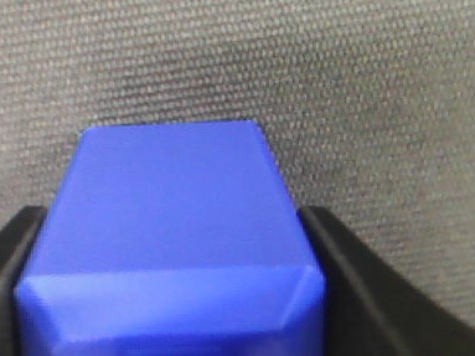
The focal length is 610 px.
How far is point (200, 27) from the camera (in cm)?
15.8
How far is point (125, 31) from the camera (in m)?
0.160
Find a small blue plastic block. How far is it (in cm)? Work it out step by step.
Pixel: (171, 287)
Edges: (24, 271), (319, 271)
Size in pixels = 319 - 24 = 295 px
Actual size ≈ 4.1 cm
Distance = focal length * actual size / size in pixels = 610 * 4.1 / 295 = 8.5 cm
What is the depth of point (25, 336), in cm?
8.6
